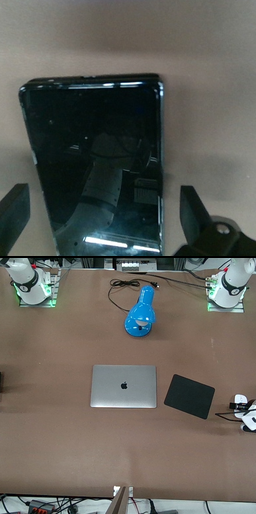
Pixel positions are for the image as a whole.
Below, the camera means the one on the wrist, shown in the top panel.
Need the left-right offset of the phone seen at column 99, row 163 wrt the fingertips. Reply in plain English.
=> Should be 0.3 cm to the left.
Seen from my wrist camera, is the phone seen at column 99, row 163 above or below my line, and how far? Reply in plain English.
=> The phone seen at column 99, row 163 is 2.7 cm up.
How much distance separates the camera from the phone seen at column 99, row 163? Reply in plain English.
=> Maybe 13.9 cm.
